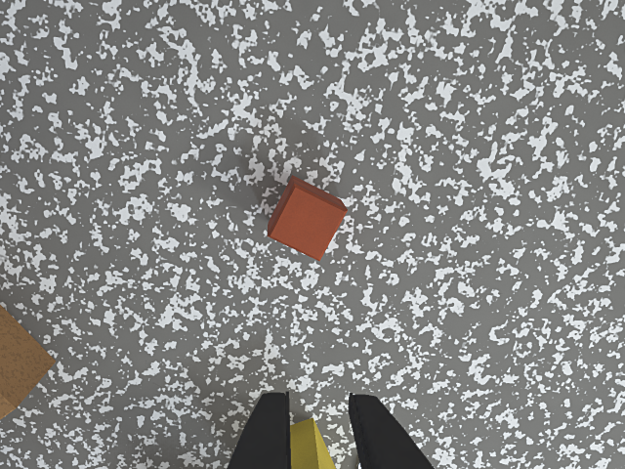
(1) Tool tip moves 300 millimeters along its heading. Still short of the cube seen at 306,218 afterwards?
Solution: no
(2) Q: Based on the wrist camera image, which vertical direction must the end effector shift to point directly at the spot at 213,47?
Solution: up
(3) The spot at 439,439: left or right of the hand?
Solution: right
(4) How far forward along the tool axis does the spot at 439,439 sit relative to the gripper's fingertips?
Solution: 190 millimeters
